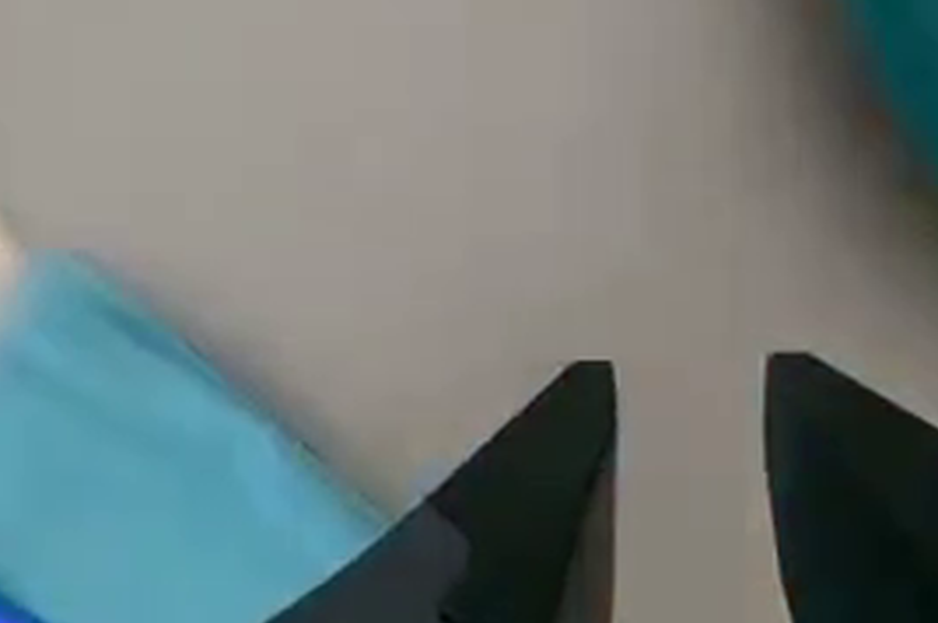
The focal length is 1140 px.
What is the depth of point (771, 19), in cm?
21.1
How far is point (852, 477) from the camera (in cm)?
7.8
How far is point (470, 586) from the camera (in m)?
0.062
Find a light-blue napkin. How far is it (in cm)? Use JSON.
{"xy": [68, 463], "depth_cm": 19.2}
